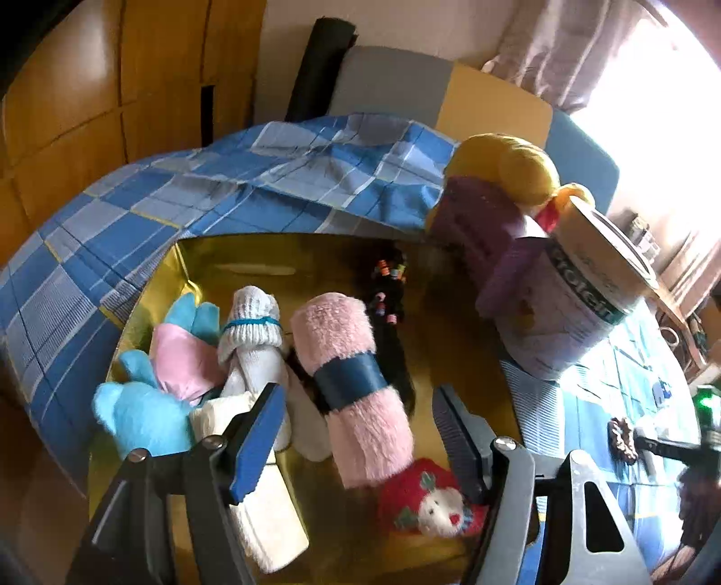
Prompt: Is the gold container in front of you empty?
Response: No, it holds several items.

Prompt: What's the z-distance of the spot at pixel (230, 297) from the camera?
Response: 25 cm

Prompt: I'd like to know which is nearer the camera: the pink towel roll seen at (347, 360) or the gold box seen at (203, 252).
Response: the pink towel roll

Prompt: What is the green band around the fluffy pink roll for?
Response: The band around the fluffy pink roll is dark blue, not green, and it appears to hold the roll together.

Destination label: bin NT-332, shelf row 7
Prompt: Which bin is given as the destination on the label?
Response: NT-332

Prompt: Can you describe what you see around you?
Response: I see a gold-coloured container holding soft items such as a blue and pink plush toy, a fluffy pink roll and some white fabric items. It sits on a blue checked cloth, with a large tub and a yellow plush at its right side. Behind are wood panelling and a bright window with curtains.

